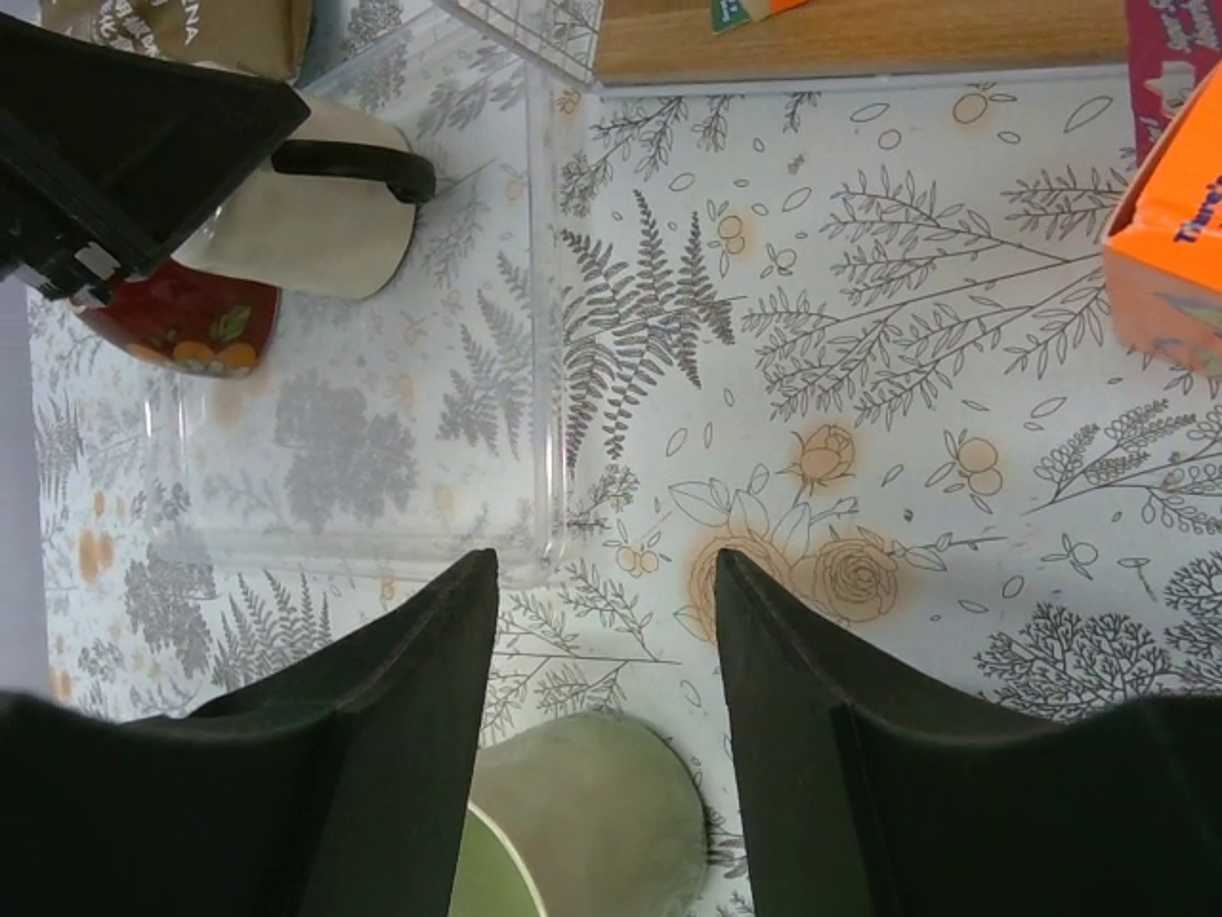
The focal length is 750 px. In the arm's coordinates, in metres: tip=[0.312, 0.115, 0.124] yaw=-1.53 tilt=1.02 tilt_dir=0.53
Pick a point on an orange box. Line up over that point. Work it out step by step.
Orange box: at (1165, 230)
Where the gripper would land: (825, 521)
Gap right in the picture ≈ 0.089 m
Gap up in the picture ≈ 0.052 m
Picture right, in the arm's axes = (cos(yaw), sin(yaw)) = (cos(-1.53), sin(-1.53)) = (0.041, -0.999)
Picture up, in the arm's axes = (-sin(yaw), cos(yaw)) = (0.999, 0.041)
Move = gap right × picture right + gap up × picture up = 0.089 × (0.041, -0.999) + 0.052 × (0.999, 0.041) = (0.056, -0.087) m
New position = tip + move = (0.312, 0.115) + (0.056, -0.087) = (0.368, 0.028) m
Length of the move = √(0.056² + (-0.087)²) = 0.103 m
Lined up before the move (within 0.02 m)? 0.103 ≥ 0.02, so no
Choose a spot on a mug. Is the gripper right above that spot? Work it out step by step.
Mug: at (319, 220)
Where the gripper would land: (825, 521)
Gap right in the picture ≈ -0.197 m
Gap up in the picture ≈ 0.119 m
Picture right, in the arm's axes = (cos(yaw), sin(yaw)) = (cos(-1.53), sin(-1.53)) = (0.041, -0.999)
Picture up, in the arm's axes = (-sin(yaw), cos(yaw)) = (0.999, 0.041)
Move = gap right × picture right + gap up × picture up = -0.197 × (0.041, -0.999) + 0.119 × (0.999, 0.041) = (0.111, 0.202) m
New position = tip + move = (0.312, 0.115) + (0.111, 0.202) = (0.423, 0.317) m
Length of the move = √(0.111² + 0.202²) = 0.230 m
Lined up (within 0.02 m)? 0.230 ≥ 0.02, so no
